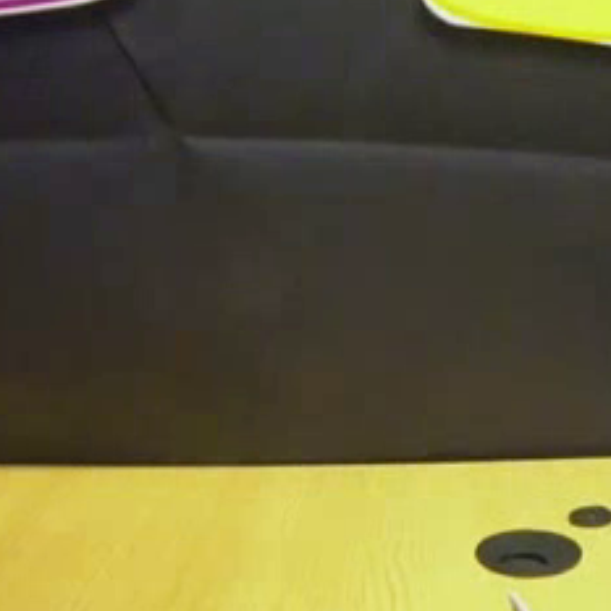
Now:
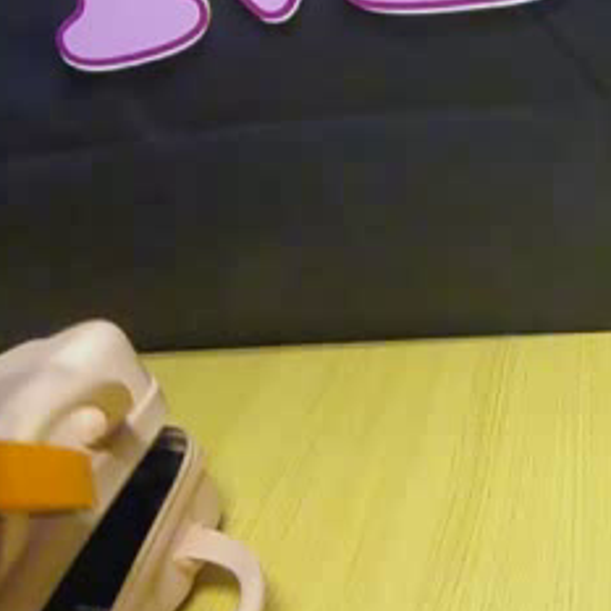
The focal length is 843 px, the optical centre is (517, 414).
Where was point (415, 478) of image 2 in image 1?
out of view
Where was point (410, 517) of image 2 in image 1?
out of view
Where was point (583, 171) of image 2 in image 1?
[142, 229]
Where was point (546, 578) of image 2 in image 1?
out of view
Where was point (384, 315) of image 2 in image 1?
out of view
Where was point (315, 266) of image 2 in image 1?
out of view
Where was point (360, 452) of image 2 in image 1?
out of view
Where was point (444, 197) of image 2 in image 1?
out of view
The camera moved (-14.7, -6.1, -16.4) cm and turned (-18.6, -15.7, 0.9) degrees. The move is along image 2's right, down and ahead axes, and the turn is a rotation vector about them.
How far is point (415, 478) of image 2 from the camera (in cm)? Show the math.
Match in image 1: out of view, so can't triangulate
Depth ~ 59.0 cm
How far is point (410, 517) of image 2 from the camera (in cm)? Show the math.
Match in image 1: out of view, so can't triangulate
Depth ~ 55.6 cm
